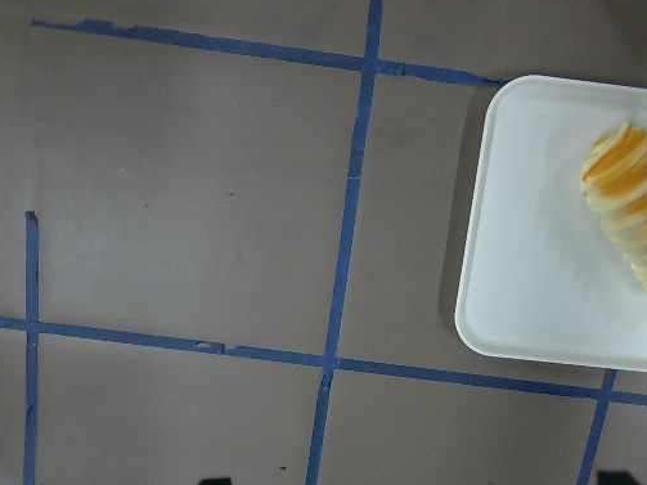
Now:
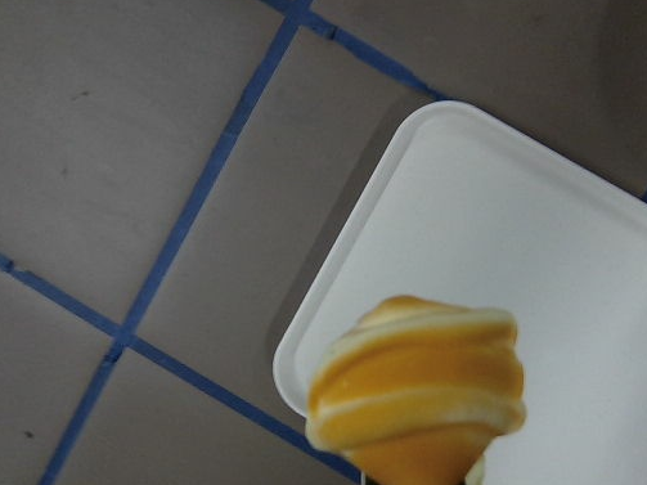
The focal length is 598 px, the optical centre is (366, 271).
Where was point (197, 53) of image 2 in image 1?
[305, 127]
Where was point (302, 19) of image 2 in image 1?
[376, 68]
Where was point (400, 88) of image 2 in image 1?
[469, 88]
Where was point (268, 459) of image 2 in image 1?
[474, 405]
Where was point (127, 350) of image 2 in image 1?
[336, 371]
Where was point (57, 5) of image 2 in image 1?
[182, 136]
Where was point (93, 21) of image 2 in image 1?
[215, 136]
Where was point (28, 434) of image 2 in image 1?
[282, 467]
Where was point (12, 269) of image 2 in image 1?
[225, 350]
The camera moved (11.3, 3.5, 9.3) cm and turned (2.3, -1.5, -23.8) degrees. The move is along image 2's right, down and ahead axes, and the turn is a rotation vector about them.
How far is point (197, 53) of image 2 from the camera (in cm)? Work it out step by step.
Same point in image 1: (305, 127)
Lens distortion: small
With the camera's turn undone = (305, 127) rotated by (-2.3, 1.5, 23.8) degrees = (379, 143)
Shift in x = 379 - 197 = 182 px
Pixels from centre = 379 - 366 = 13 px
Depth = (focal length × move right - pixels from centre × move ahead) / shift = (598 × 11.3 - 13 × 9.3) / 182 = (6757.4 - 120.9) / 182 = 6636.5 / 182 = 36.5 cm
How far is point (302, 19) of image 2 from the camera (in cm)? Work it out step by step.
Same point in image 1: (376, 68)
Lens distortion: small
With the camera's turn undone = (376, 68) rotated by (-2.3, 1.5, 23.8) degrees = (466, 117)
Shift in x = 466 - 302 = 164 px
Pixels from centre = 466 - 366 = 100 px
Depth = (focal length × move right - pixels from centre × move ahead) / shift = (598 × 11.3 - 100 × 9.3) / 164 = (6757.4 - 930) / 164 = 5827.4 / 164 = 35.5 cm
